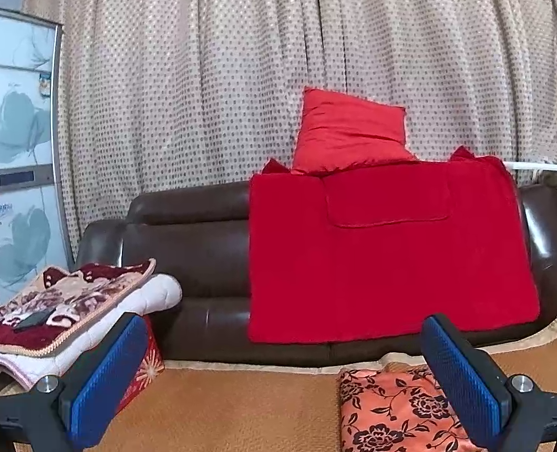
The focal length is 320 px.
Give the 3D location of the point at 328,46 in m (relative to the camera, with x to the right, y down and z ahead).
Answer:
(0.189, -0.685, 1.085)

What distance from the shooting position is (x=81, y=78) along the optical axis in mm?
1114

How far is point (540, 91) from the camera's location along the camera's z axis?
2.964 feet

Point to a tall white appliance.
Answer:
[5, 176]

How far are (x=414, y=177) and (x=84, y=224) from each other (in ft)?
4.412

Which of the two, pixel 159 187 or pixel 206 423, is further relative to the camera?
pixel 159 187

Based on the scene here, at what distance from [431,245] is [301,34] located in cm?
88.5

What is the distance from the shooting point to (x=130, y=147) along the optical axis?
116.9 cm

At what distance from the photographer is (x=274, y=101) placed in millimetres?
1117

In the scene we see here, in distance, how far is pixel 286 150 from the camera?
1164 mm

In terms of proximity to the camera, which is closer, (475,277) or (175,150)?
(475,277)

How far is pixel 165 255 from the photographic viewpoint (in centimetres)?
99.6

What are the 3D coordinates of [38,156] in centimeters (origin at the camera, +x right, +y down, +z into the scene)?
(-100.8, -28.7, 105.2)

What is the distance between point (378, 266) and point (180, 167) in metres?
0.795

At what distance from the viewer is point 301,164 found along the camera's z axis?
40.45 inches

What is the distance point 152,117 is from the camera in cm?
113.7

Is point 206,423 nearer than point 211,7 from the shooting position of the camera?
Yes

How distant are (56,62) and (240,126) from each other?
953 mm
